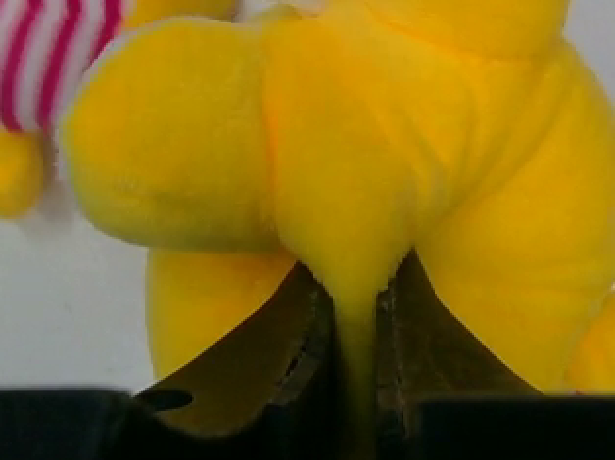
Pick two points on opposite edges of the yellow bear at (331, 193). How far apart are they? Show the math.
True size ≈ 9.6 cm
Opposite edges: (149, 266), (600, 87)
Size in the image = sqrt((600 - 149)^2 + (266 - 87)^2) = 485 px
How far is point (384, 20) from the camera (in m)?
0.134
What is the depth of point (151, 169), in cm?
11.9
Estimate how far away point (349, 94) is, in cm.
12.9
